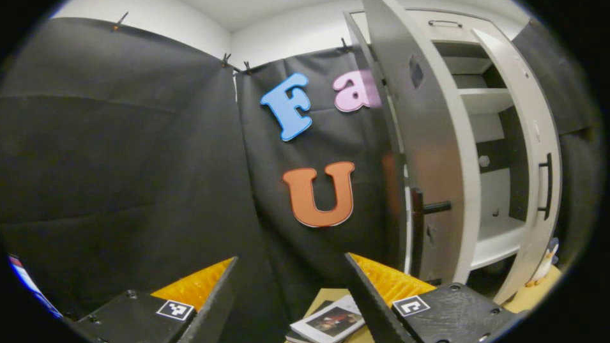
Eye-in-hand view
point (211,111) camera distance ... 0.75 metres
relative depth point (361,144) wrt point (340,313) ... 0.35 metres
point (284,248) distance from lens ... 0.94 metres
closest to lens, point (340,234) or point (168,57) ... Point (168,57)
estimated depth of point (278,98) ... 0.93 metres
true distance point (168,57) to point (284,248) ... 1.09 metres
Euclidean point (211,111)–point (340,234) ... 0.84 metres
